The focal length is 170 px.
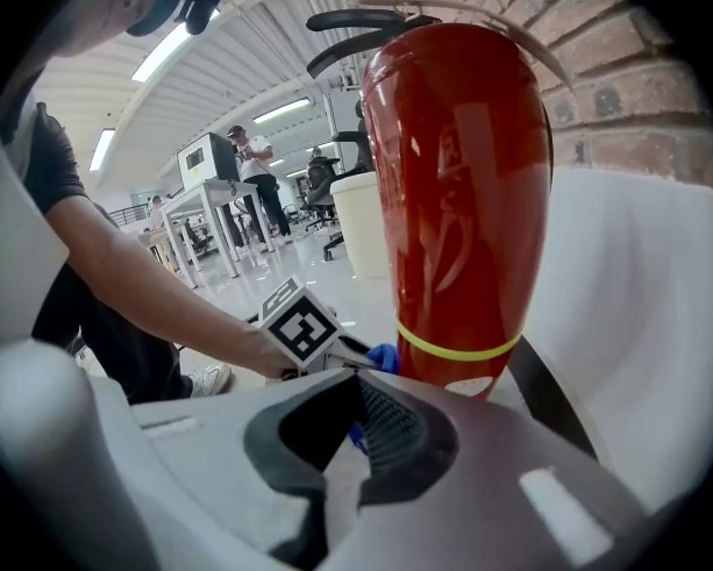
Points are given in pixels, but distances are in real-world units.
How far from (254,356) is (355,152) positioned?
6.283ft

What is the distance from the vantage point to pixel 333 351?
20.3 cm

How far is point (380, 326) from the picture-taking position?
45.3cm

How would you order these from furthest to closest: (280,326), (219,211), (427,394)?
(219,211), (280,326), (427,394)

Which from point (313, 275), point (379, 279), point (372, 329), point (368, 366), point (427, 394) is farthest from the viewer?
point (313, 275)

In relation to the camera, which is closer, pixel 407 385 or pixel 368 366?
pixel 407 385

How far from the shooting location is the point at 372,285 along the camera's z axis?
0.674 metres

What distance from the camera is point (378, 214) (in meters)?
0.591

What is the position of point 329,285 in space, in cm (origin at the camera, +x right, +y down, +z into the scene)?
(-11.6, 0.0, 75.2)

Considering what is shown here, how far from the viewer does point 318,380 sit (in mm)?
88

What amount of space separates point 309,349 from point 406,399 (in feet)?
0.423

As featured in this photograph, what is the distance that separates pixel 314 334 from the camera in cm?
17.7

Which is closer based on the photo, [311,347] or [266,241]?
[311,347]

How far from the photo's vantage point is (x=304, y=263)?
3.771 feet

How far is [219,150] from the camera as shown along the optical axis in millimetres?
1073

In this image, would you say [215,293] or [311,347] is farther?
[215,293]

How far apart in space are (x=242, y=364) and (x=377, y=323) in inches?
13.57

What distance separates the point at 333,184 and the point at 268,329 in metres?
0.610

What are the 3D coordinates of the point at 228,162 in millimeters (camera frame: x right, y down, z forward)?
(-1189, -1139, 1207)

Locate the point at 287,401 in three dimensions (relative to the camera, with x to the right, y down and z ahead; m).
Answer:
(-0.029, 0.050, 0.065)

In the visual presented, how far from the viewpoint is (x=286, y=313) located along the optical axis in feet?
0.550

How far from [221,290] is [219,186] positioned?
2.677ft

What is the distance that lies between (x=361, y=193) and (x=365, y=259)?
252 mm
